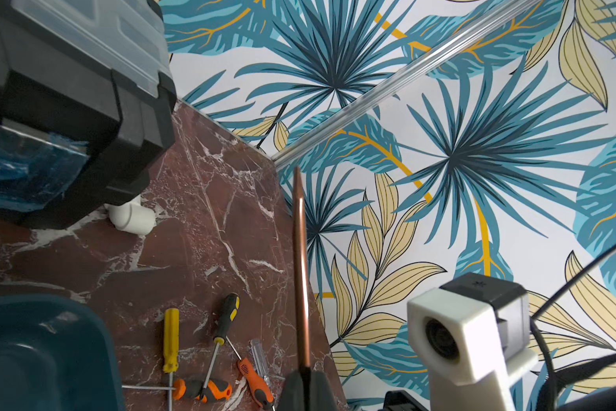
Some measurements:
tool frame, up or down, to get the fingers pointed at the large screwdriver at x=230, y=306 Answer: Down.
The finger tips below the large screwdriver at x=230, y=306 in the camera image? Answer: Yes.
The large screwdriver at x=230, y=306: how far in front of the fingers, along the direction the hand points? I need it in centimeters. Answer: 25.6 cm.
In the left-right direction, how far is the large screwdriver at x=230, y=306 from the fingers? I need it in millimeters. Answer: 114 mm to the left.
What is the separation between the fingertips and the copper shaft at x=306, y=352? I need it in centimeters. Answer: 3.1 cm.
